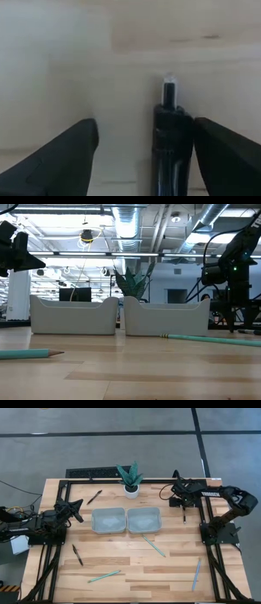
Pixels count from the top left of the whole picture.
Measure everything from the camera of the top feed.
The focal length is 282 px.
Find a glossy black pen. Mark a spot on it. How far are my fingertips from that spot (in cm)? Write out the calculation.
Where the fingertips would meet: pixel (142, 127), depth ≈ 10.9 cm
Glossy black pen: pixel (171, 155), depth ≈ 10.0 cm
Ahead = object depth − fingertip depth = 10.0 − 10.9 = -0.9 cm
Right of the fingertips ≈ 0.9 cm
Down from the fingertips ≈ 0.9 cm
Distance = √(ahead² + right² + down²) = √((-0.9)² + 0.9² + 0.9²) = 1.6 cm
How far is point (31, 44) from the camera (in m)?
0.10
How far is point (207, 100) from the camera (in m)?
0.10
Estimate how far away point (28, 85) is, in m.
0.10
